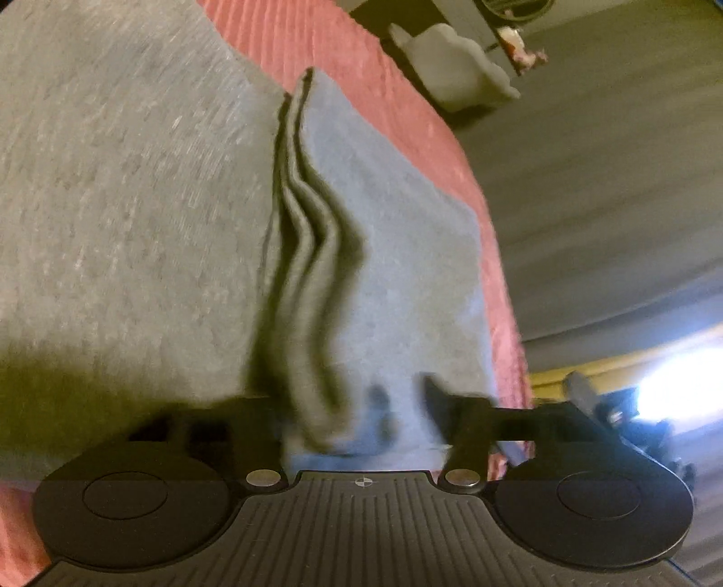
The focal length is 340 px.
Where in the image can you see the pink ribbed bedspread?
(407, 109)

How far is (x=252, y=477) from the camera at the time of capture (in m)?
0.061

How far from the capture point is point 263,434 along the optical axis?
7.8cm

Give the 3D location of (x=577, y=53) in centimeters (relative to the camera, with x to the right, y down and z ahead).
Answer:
(100.9, -116.0, 102.9)

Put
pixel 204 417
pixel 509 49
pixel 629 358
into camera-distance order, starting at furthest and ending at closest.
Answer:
pixel 509 49
pixel 629 358
pixel 204 417

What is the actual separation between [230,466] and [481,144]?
1.531 metres

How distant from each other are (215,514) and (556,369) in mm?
1147

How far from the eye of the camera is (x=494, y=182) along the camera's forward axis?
4.086 ft

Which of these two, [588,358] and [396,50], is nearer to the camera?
[588,358]

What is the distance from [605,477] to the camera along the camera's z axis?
5.0 centimetres

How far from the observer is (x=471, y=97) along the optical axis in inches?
42.91

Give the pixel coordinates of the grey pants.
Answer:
(136, 203)

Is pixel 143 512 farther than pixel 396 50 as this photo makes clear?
No

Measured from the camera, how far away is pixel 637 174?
0.843 metres

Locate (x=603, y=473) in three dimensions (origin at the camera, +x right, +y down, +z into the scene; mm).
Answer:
(51, 37, 51)

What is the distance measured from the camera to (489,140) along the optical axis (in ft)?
4.215

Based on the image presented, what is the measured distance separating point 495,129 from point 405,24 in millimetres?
600

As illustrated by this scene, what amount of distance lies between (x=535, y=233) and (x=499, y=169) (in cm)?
33.1

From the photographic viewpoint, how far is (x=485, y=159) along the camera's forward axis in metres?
1.288
